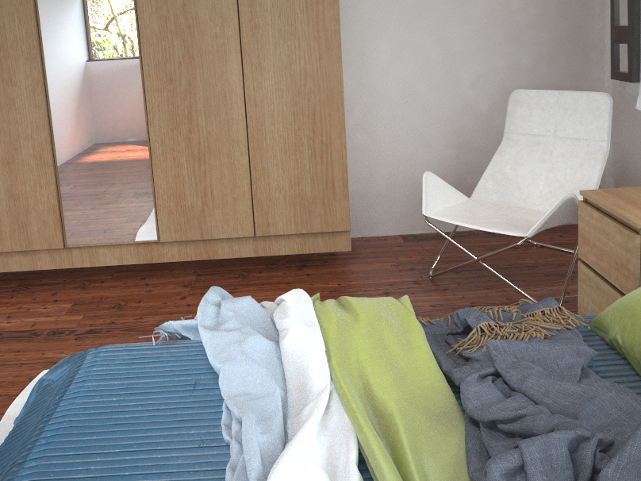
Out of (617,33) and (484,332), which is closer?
(484,332)

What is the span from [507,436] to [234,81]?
205 centimetres

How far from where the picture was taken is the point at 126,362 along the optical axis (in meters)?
1.93

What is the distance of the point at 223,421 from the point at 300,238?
1680mm

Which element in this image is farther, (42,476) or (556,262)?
(556,262)

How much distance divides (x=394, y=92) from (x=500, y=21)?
2.16ft

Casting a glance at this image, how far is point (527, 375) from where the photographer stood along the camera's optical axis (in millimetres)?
1473

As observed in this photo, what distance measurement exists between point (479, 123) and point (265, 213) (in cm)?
131

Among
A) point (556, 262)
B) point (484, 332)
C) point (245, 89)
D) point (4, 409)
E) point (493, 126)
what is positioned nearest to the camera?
point (484, 332)

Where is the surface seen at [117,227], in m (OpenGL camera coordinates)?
(-0.93, 0.06, -3.17)

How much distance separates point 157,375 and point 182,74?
1.55 metres

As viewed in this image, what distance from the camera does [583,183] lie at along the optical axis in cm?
301

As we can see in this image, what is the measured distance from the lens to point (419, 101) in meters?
3.63

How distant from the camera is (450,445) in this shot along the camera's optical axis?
1.39 metres

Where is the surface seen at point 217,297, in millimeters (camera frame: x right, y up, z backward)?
(-301, -163, -2062)

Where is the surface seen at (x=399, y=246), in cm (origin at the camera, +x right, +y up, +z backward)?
(41, -3, -367)

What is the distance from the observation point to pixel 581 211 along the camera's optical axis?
255 cm

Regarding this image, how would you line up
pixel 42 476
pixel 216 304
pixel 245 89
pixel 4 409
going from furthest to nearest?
pixel 245 89, pixel 4 409, pixel 216 304, pixel 42 476

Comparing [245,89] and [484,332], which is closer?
[484,332]

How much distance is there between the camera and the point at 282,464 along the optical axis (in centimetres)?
131

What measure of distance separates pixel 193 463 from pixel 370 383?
41 centimetres

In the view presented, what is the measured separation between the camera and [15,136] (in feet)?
9.87

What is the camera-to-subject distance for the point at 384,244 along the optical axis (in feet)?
12.1
